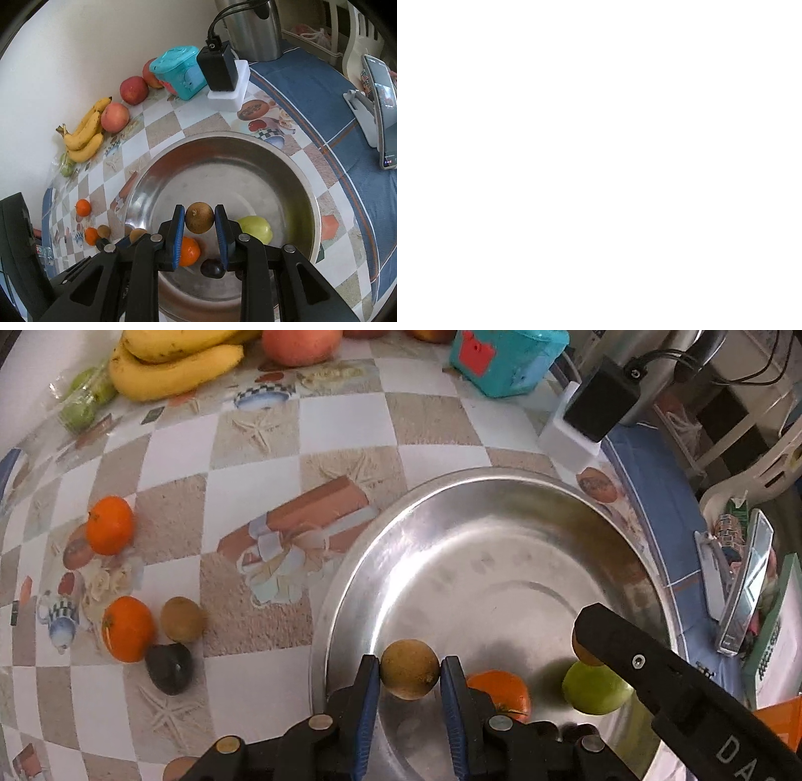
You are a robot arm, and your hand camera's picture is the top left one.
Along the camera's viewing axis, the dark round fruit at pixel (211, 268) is 5.2 inches out.
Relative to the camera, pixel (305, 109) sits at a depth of 6.7 inches.
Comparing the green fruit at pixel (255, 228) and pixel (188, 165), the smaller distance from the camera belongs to the green fruit at pixel (255, 228).
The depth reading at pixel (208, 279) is 5.7 inches.
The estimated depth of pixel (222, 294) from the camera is 5.2 inches.
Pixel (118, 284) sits 1.9 inches from the camera.
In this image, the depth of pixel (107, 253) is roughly 2.3 inches.
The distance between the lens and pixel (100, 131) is 12.9 inches.
